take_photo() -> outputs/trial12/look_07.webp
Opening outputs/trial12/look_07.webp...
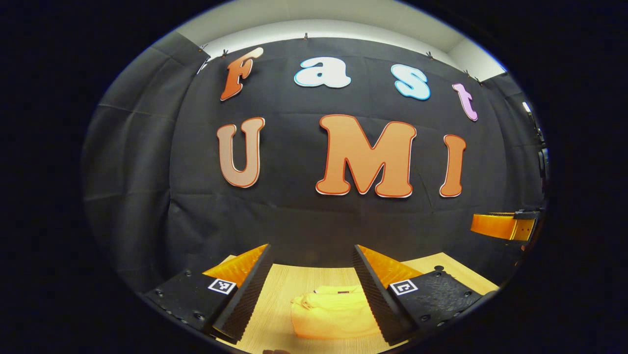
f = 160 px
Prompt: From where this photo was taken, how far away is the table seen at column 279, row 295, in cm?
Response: 39.3 cm

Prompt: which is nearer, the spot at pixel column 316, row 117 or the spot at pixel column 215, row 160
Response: the spot at pixel column 316, row 117

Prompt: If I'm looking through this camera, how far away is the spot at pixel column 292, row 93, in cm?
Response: 54.2 cm

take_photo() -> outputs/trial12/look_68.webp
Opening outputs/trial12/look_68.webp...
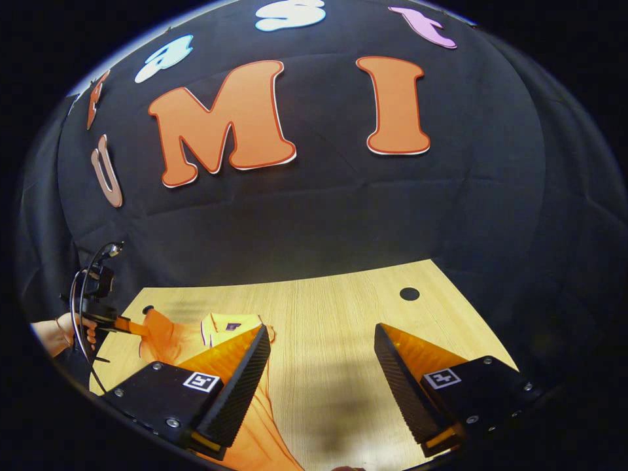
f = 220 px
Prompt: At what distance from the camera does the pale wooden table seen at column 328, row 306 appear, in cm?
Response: 51.4 cm

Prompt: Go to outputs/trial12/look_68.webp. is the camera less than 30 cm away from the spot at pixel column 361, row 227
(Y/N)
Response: N

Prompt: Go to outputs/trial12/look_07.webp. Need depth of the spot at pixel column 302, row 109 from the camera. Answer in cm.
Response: 53.9 cm

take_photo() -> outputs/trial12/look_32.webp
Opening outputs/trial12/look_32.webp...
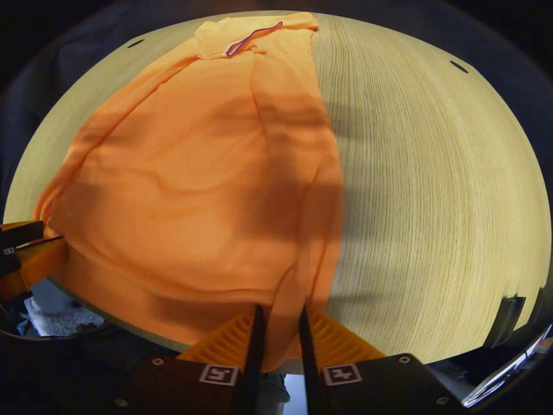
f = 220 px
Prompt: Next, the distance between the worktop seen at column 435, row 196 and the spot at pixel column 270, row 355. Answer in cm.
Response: 20.4 cm

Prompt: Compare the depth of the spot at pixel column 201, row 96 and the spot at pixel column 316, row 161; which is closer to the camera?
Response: the spot at pixel column 316, row 161

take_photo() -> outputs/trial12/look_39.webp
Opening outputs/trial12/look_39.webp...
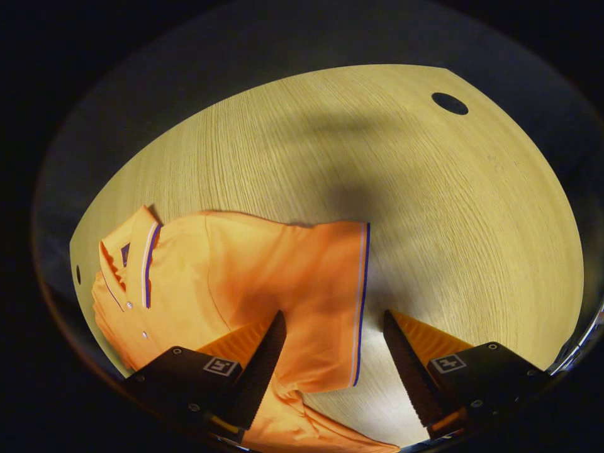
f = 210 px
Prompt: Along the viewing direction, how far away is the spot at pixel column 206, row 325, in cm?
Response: 15.9 cm

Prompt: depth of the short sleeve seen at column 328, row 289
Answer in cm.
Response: 14.9 cm

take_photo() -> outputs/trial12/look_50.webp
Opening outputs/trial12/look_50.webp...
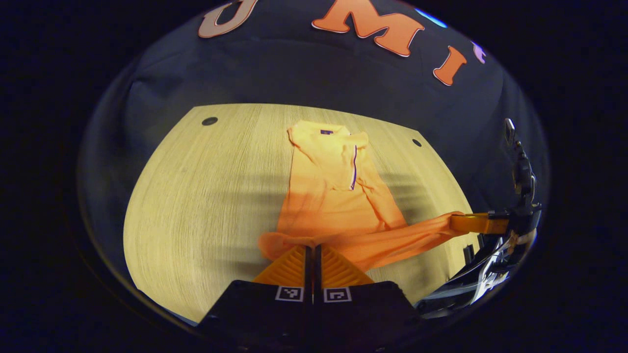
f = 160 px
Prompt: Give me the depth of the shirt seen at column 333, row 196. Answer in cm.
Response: 32.4 cm

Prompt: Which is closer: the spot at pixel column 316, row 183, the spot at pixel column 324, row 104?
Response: the spot at pixel column 316, row 183

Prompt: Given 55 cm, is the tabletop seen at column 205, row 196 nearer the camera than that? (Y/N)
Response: Y

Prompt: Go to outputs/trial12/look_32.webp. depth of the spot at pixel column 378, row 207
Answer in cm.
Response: 15.8 cm

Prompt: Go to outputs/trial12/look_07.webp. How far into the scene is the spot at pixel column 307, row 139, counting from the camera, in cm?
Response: 54.5 cm

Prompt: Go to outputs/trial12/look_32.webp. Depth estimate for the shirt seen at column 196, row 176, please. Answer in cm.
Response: 16.2 cm

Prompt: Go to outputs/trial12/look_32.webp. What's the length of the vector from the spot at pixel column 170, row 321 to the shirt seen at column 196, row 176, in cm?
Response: 13.5 cm

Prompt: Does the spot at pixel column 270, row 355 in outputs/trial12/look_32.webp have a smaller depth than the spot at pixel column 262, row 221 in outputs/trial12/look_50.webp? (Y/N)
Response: Y

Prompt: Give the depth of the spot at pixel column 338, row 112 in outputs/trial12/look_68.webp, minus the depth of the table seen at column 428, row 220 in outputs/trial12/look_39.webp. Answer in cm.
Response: 24.3 cm

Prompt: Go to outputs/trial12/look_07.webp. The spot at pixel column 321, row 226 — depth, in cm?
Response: 58.0 cm

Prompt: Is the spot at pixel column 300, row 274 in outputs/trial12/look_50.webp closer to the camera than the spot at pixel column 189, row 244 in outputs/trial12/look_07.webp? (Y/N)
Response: Y

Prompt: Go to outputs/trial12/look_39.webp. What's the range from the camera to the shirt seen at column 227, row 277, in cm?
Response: 16.7 cm

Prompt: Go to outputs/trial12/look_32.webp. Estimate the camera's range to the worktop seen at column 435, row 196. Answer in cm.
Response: 15.9 cm

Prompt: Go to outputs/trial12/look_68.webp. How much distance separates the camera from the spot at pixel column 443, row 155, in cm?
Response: 43.8 cm

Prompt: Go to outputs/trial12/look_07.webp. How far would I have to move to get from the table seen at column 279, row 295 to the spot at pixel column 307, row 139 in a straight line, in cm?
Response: 63.9 cm

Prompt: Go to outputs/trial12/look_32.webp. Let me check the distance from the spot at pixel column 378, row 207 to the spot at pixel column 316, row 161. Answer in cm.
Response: 6.4 cm

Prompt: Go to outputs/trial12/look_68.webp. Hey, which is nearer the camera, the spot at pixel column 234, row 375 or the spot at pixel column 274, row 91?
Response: the spot at pixel column 234, row 375

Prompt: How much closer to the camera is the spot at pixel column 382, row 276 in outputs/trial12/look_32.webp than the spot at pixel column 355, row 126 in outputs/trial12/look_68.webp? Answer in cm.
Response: 26.7 cm

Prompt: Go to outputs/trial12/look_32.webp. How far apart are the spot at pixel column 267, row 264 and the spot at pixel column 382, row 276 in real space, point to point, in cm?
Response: 9.0 cm

